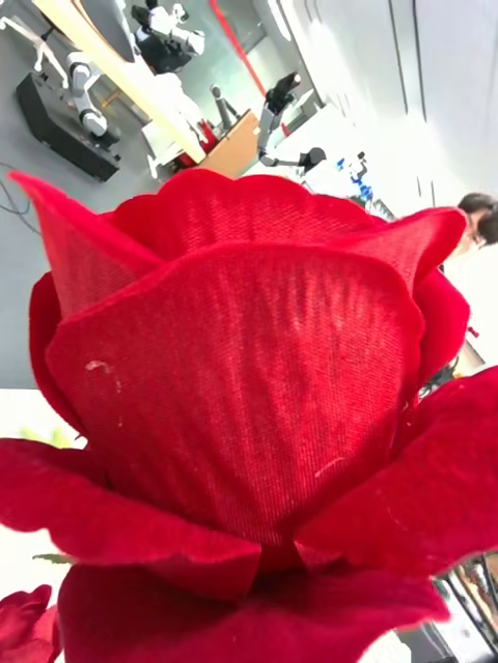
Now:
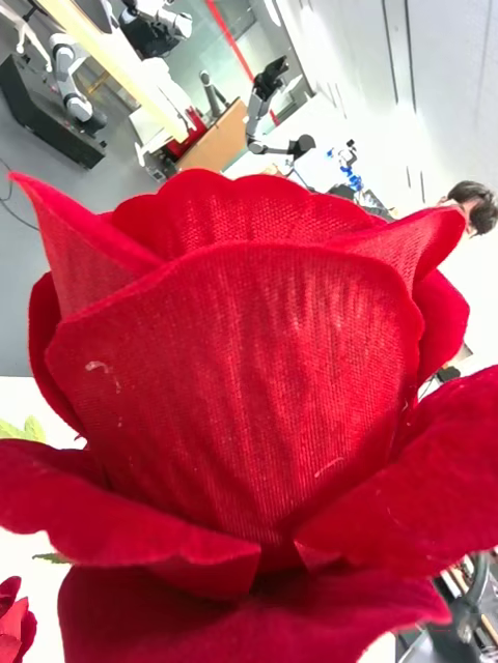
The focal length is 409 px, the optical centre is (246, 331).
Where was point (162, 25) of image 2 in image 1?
[175, 42]
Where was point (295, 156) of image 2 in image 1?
[305, 168]
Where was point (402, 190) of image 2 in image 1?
[412, 199]
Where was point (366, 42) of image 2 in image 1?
[376, 54]
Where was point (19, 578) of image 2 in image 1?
[49, 587]
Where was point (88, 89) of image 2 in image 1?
[103, 104]
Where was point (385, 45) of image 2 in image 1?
[394, 56]
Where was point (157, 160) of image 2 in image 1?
[169, 171]
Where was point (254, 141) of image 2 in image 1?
[266, 154]
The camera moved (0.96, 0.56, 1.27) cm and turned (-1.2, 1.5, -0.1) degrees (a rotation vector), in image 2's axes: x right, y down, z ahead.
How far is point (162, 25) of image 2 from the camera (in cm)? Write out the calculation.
Match in image 1: (175, 42)
Lens distortion: too large to triangulate
Depth by eye ~ 260.4 cm
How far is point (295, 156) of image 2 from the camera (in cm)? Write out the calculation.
Match in image 1: (305, 168)
Lens distortion: small
Without the rotation = (305, 168) rotated by (1.2, -1.5, 0.1) degrees = (295, 159)
Parallax in y = 159 - 156 = 3 px, too small to triangulate
Depth by eye ~ 215.8 cm
